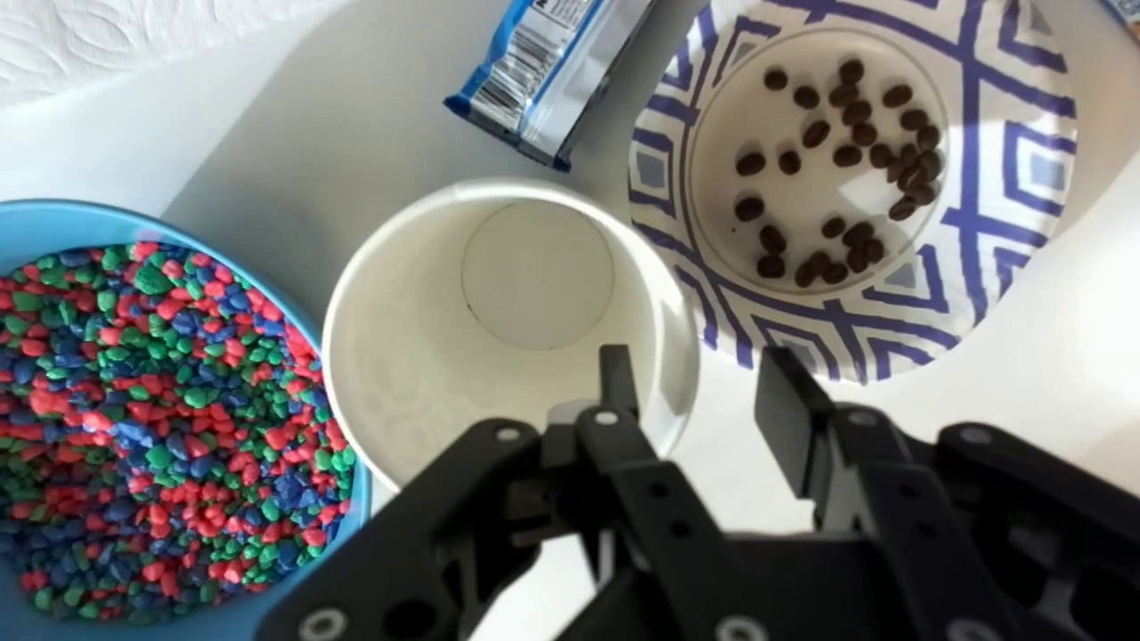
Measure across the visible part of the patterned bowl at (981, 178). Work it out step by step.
Physical size ≈ 14.7 cm
Edges: (629, 192), (1068, 192)
Size in pixels = 1068 - 629 = 439 px
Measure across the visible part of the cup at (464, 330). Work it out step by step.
Physical size ≈ 8.5 cm
Edges: (322, 349), (684, 303)
Size in pixels = √((684 - 322)² + (349 - 303)²) = 365 px
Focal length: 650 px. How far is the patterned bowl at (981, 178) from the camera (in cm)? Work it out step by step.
Depth = focal length × physical size / size in pixels = 650 × 14.7 / 439 = 21.8 cm
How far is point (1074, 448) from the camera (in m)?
0.285
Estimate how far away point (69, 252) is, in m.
0.227
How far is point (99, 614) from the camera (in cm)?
24.8
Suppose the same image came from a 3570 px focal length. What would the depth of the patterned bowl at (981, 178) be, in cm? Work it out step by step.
Depth = focal length × physical size / size in pixels = 3570 × 14.7 / 439 = 119.5 cm
